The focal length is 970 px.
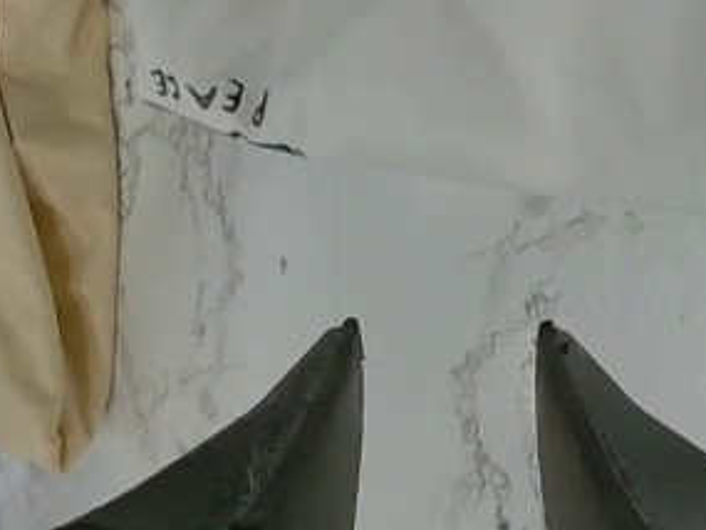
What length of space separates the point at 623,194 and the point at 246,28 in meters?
0.12

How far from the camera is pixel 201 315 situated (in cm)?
38.7

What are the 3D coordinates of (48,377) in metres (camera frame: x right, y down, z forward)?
(-0.127, 0.047, 0.427)

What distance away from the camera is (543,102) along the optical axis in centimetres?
20.0

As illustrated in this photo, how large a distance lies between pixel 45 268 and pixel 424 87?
0.830ft

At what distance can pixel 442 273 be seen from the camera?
0.916 ft

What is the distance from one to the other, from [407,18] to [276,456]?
151mm

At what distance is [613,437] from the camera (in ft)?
0.32

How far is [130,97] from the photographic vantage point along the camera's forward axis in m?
0.40

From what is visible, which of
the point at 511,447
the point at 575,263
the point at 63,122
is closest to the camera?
the point at 575,263

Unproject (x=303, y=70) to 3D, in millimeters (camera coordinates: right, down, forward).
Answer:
(-13, -51, 255)

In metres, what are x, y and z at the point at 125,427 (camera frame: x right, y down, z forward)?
(-0.102, 0.073, 0.456)

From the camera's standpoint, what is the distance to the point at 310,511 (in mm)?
98

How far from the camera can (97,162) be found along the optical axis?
41.9 cm

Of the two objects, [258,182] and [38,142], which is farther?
[38,142]

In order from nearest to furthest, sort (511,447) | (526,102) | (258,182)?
(526,102) → (511,447) → (258,182)

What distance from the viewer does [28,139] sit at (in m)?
0.41

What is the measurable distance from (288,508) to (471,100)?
0.474ft

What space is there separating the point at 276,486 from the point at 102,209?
353 mm

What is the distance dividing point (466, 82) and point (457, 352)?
93 millimetres

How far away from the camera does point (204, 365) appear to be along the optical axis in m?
0.39

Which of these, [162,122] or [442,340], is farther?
[162,122]

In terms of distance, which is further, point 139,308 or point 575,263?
point 139,308
